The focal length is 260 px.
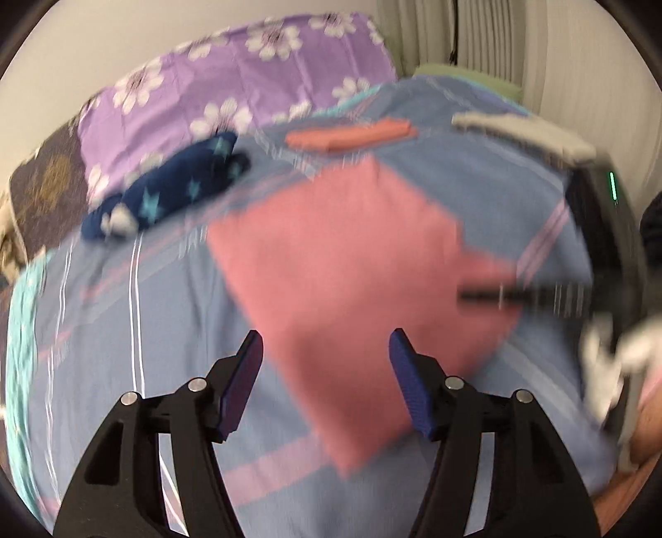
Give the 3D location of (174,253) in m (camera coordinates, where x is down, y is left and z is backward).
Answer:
(-0.021, 0.199, -0.287)

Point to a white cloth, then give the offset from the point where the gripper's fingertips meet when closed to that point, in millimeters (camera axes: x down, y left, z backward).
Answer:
(516,124), offset (-319, -372, -200)

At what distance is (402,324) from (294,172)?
11.02 inches

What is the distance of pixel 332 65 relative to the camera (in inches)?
32.91

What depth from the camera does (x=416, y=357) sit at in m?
0.092

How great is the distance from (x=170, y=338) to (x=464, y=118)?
647 mm

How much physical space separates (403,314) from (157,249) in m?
0.327

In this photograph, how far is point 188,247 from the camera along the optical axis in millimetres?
287

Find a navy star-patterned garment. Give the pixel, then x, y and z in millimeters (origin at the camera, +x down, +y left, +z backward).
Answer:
(173, 190), at (-121, 238, -327)

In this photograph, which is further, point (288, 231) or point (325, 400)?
point (288, 231)

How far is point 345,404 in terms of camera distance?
0.151m

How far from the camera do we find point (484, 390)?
5.64 inches

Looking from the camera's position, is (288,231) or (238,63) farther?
(238,63)

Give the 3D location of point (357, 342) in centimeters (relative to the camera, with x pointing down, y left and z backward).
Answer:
(5.4, -2.2, -17.9)

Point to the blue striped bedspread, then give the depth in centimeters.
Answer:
[123,315], 23.6 centimeters

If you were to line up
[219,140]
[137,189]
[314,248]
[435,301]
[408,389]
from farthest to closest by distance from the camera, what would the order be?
1. [219,140]
2. [137,189]
3. [314,248]
4. [435,301]
5. [408,389]

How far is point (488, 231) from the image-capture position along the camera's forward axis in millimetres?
237

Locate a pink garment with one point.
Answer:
(342,265)

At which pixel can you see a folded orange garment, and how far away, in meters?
(351, 137), 0.392 meters

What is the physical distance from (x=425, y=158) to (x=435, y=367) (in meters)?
0.346

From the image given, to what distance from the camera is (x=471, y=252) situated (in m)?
0.216

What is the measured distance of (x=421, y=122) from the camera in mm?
556
